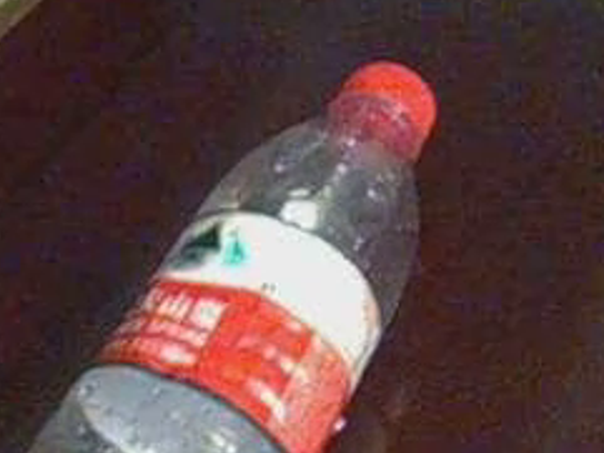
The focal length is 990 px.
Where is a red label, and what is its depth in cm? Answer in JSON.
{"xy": [221, 339], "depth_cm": 24.4}
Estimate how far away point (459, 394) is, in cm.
29.5
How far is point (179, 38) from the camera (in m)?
0.439
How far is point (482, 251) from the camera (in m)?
0.330
